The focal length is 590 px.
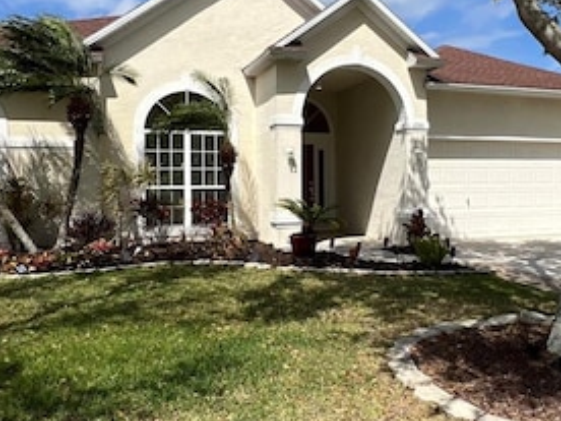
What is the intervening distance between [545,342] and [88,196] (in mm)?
10415

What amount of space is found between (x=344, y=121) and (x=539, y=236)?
6564 millimetres

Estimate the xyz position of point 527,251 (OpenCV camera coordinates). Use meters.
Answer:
(6.01, 0.94, 14.04)

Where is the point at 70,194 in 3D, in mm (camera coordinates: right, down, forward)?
(-4215, -377, 12069)

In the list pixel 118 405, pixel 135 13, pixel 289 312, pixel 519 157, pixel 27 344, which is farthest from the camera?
pixel 519 157

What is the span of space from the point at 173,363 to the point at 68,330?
194 cm

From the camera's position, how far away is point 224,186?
14.3 meters

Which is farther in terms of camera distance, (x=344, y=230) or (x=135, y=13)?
(x=344, y=230)

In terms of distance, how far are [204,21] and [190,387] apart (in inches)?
416

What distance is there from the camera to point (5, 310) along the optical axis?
848cm

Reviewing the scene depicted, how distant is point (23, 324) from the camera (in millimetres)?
7793

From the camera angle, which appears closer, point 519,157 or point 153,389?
point 153,389

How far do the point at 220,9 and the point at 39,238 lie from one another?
6.83 meters

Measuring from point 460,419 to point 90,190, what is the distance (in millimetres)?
10621

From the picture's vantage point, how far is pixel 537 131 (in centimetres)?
1649

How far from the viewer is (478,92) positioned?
50.1 feet

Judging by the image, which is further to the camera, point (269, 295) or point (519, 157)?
point (519, 157)

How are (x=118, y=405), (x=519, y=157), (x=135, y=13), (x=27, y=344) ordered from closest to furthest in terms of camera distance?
(x=118, y=405) < (x=27, y=344) < (x=135, y=13) < (x=519, y=157)

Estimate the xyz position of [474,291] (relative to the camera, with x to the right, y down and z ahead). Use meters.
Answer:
(3.12, 1.27, 9.35)

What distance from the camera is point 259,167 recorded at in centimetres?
1402

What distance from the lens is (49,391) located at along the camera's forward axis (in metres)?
5.58

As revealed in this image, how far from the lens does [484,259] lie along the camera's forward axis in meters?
12.7

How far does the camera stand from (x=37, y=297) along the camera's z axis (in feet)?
30.2
